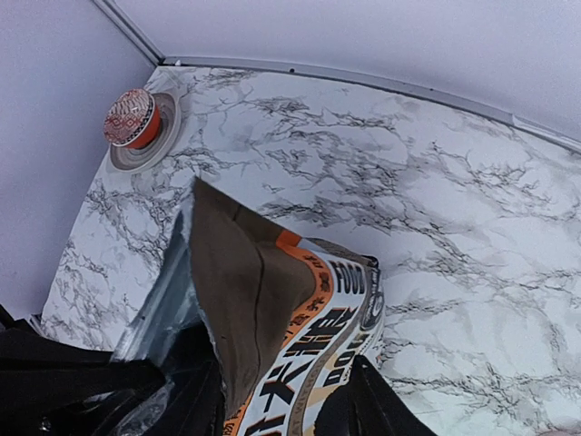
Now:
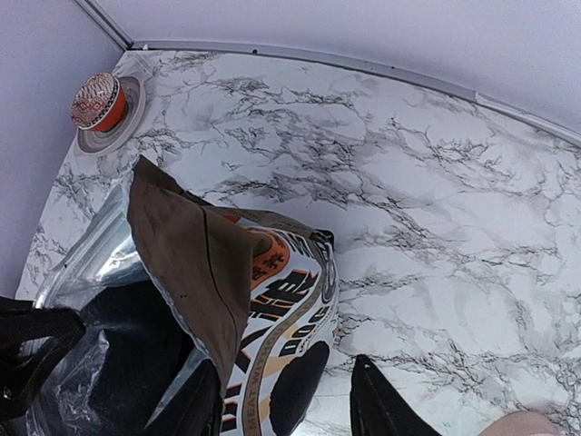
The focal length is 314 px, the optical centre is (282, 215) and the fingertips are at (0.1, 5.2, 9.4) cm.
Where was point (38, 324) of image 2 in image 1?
[117, 378]
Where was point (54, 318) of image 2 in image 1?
[134, 371]
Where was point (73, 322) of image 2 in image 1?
[153, 373]
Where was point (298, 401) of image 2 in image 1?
[344, 427]
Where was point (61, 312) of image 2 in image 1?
[141, 364]
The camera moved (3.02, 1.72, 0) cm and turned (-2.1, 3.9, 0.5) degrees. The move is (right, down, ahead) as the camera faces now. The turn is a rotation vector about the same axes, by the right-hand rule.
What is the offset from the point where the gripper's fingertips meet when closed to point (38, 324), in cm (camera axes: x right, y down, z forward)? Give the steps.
In image 1: (117, 378)
Lens distortion: too large to triangulate
Depth ≈ 10.3 cm
Right of the camera ≈ -10.8 cm
Down from the camera ≈ 4.8 cm
From the fingertips = (right, down, depth) - fingertips = (-10.8, 4.8, 10.3) - (0.1, 5.2, 9.4) = (-10.9, -0.4, 0.9) cm
Would closing now pinch that exact spot? no
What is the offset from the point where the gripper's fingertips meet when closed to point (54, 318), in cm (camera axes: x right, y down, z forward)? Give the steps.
In image 1: (134, 371)
Lens distortion: too large to triangulate
Depth ≈ 10.9 cm
Right of the camera ≈ -10.2 cm
Down from the camera ≈ 4.6 cm
From the fingertips = (right, down, depth) - fingertips = (-10.2, 4.6, 10.9) - (0.1, 5.2, 9.4) = (-10.3, -0.6, 1.5) cm
Would closing now pinch that exact spot? no
